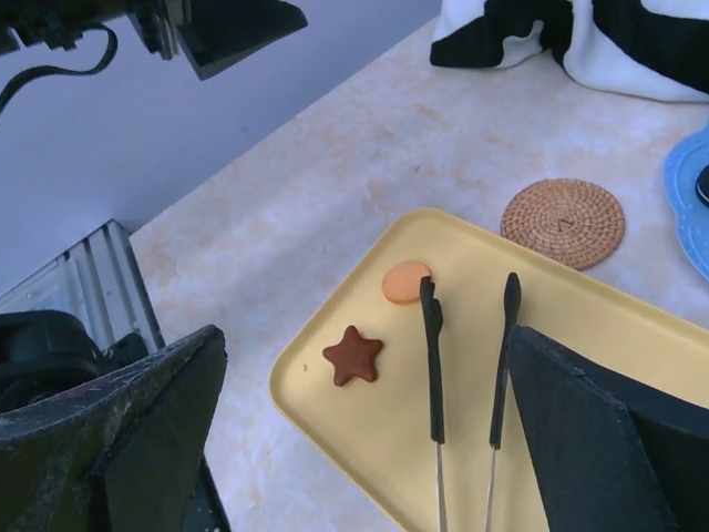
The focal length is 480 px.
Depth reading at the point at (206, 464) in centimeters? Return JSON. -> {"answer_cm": 40.6}
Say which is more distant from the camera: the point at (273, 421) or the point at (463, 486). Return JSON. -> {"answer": "point at (273, 421)"}
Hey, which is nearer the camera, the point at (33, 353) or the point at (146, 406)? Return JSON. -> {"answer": "point at (146, 406)"}
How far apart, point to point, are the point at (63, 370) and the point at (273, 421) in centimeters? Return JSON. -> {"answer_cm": 15.8}
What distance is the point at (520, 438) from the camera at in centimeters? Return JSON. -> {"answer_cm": 31.6}
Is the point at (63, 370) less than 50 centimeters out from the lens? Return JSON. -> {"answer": true}
